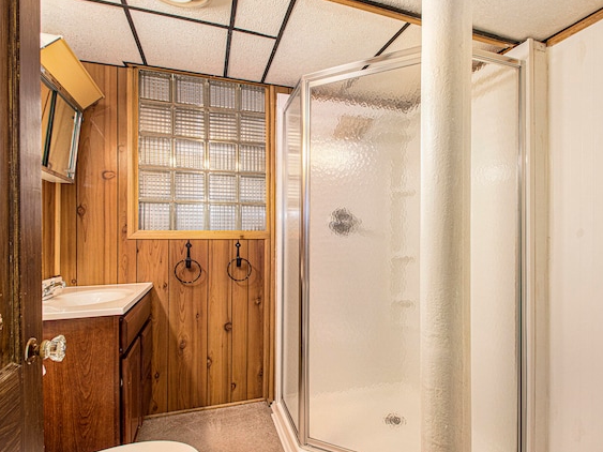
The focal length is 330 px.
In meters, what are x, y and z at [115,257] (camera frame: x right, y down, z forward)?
(-1.14, 0.19, 2.06)

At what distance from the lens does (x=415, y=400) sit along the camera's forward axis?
1.64 metres

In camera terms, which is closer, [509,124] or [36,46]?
[36,46]

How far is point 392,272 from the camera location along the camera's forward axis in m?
1.74

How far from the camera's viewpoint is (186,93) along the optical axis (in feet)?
7.10

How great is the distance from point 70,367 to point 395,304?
1.52 meters

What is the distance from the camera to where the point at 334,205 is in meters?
1.75

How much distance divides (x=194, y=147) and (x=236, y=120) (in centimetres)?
34

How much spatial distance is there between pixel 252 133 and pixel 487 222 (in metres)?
1.58

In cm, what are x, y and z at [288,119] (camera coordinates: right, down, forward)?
(-8, -69, 213)

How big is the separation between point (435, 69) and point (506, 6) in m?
0.98

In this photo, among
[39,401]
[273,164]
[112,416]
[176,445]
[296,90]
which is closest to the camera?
[39,401]

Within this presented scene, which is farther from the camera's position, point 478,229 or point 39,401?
point 478,229

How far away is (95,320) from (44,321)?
181 millimetres

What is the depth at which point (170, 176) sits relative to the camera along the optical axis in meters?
2.16

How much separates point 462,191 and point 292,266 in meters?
1.41

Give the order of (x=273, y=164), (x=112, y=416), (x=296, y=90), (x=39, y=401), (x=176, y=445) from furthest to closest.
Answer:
(x=273, y=164) → (x=296, y=90) → (x=112, y=416) → (x=176, y=445) → (x=39, y=401)

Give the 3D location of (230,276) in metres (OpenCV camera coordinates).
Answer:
(-0.48, 0.35, 2.24)

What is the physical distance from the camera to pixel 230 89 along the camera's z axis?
7.35ft

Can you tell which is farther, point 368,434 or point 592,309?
point 368,434

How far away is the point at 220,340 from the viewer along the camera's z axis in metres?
2.23

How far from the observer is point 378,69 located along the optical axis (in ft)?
5.08

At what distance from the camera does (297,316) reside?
1.91 m
